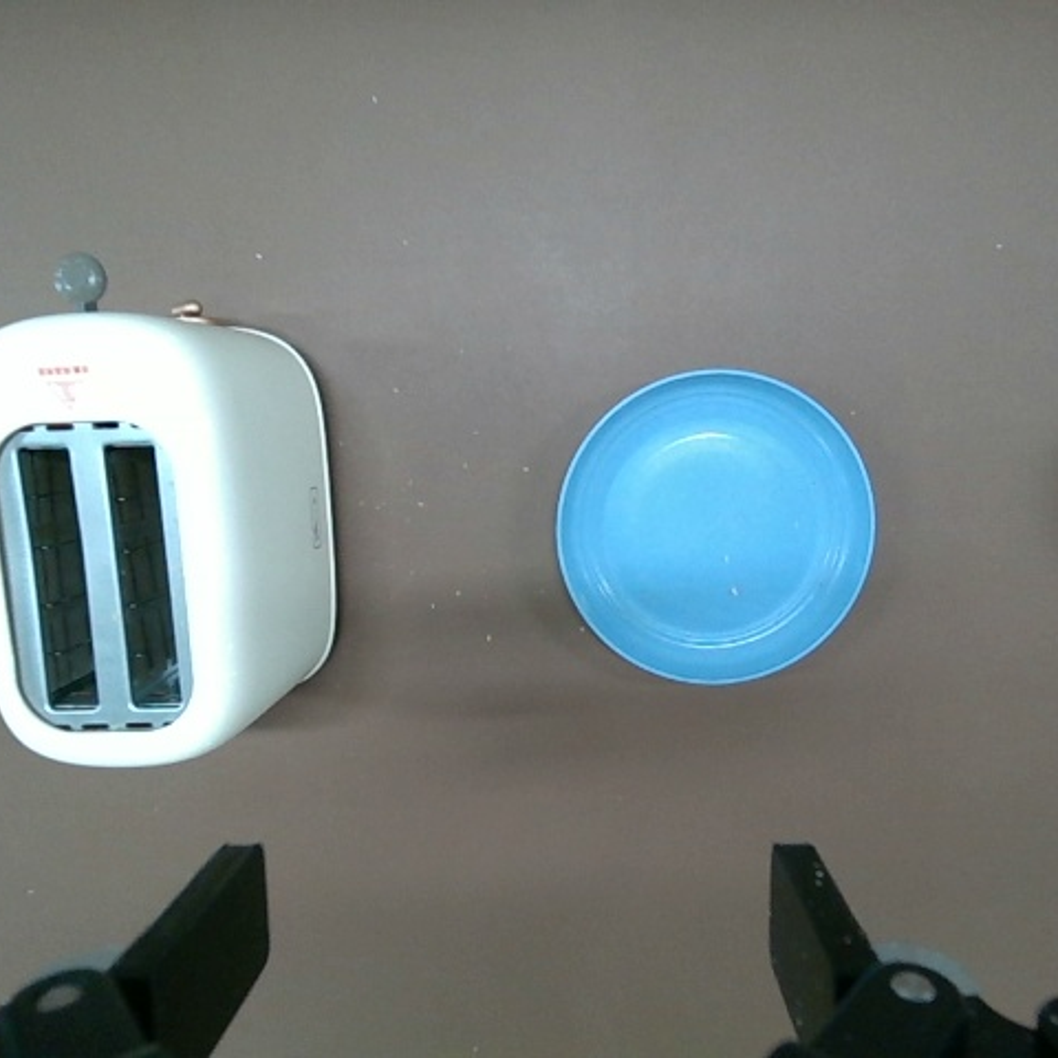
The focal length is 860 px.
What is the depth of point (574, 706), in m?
0.578
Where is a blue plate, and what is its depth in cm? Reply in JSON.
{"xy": [717, 523], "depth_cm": 55.0}
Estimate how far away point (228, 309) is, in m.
0.546
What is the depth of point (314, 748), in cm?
58.7
